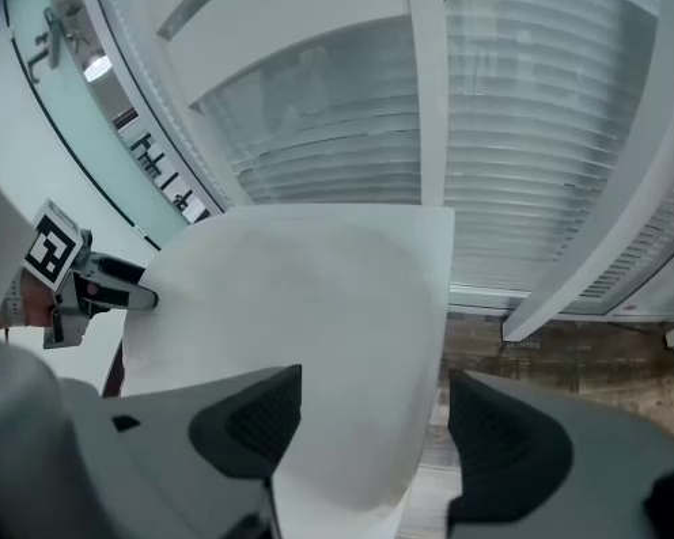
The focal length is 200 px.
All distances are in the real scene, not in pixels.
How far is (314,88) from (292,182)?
17.4cm

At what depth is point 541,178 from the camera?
201 millimetres

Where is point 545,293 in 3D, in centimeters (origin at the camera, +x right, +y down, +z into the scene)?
(41.6, 5.1, 28.7)

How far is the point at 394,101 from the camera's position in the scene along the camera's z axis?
0.197 meters

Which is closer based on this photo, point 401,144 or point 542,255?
point 401,144

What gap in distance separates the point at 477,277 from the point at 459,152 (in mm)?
349

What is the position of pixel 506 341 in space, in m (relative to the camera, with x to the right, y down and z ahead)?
(0.561, 0.249, 0.529)

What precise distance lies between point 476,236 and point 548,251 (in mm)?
171

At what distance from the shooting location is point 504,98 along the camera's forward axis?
0.494 feet

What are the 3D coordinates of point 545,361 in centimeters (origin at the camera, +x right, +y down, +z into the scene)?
(67.6, 31.6, 43.6)

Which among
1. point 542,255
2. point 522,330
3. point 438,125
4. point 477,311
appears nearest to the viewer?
point 438,125

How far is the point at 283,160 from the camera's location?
1.087 ft

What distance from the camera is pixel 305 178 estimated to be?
0.350m

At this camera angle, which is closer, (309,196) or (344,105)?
(344,105)

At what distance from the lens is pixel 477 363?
0.541 metres

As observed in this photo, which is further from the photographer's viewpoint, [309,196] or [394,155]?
[309,196]

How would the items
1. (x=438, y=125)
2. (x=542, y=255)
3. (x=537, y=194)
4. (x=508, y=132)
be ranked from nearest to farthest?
(x=438, y=125), (x=508, y=132), (x=537, y=194), (x=542, y=255)

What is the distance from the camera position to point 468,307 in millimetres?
591

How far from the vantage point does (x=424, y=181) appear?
19.9 centimetres

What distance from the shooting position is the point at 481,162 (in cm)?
23.4

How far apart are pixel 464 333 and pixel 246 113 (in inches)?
31.85

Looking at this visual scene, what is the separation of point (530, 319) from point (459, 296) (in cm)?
22.7
